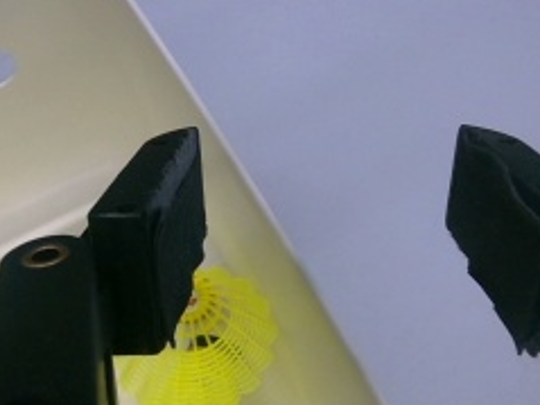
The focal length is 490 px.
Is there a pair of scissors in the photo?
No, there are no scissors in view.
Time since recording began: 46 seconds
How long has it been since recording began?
It has been 46 seconds since recording began.
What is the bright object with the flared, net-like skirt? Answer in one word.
Shuttlecock
Distance of the yellow shuttlecock @ (227,324) from the lens?
248 millimeters.
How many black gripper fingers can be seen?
Two fingers
